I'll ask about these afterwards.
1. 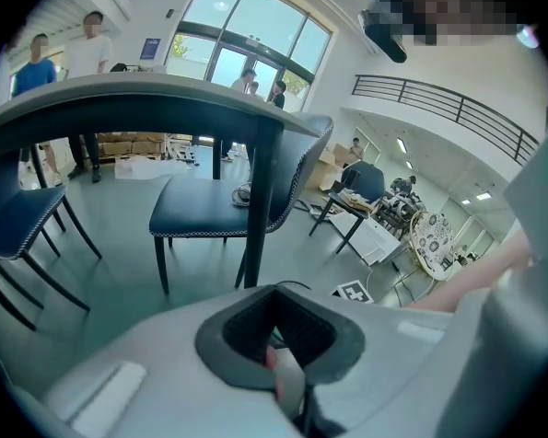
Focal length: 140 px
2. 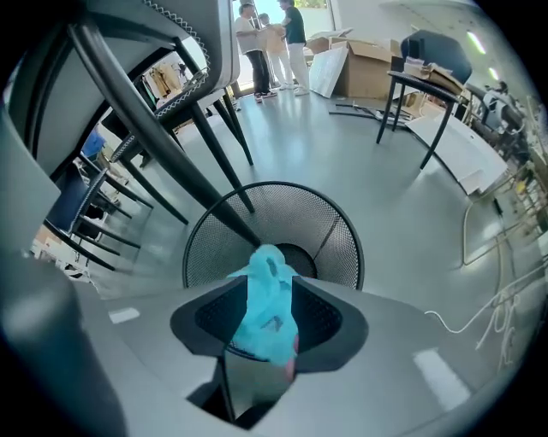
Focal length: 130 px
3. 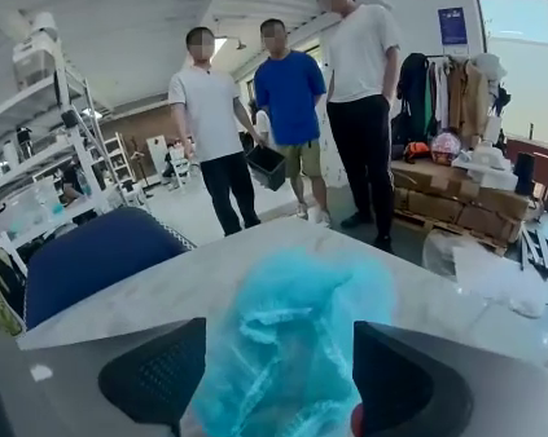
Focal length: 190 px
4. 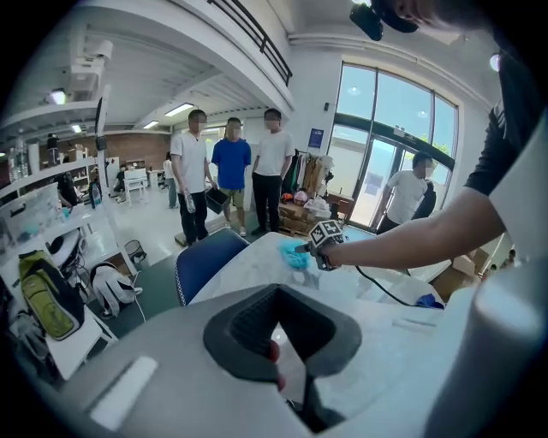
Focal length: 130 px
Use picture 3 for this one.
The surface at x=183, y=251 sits 31.7 cm from the camera.
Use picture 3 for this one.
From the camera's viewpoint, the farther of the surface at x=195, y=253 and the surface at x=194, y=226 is the surface at x=194, y=226.
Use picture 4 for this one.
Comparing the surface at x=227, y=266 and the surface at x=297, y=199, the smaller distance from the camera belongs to the surface at x=227, y=266.
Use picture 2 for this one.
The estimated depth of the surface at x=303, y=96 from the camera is 137.1 cm.
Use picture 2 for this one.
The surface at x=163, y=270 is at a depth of 46.0 cm.
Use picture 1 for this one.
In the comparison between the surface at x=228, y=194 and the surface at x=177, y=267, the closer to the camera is the surface at x=228, y=194.
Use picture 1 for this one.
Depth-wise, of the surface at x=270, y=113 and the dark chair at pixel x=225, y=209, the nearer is the surface at x=270, y=113.
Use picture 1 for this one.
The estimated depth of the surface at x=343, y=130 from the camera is 376.7 cm.
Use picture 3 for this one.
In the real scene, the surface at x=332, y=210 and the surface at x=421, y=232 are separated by 85.8 cm, point to point.
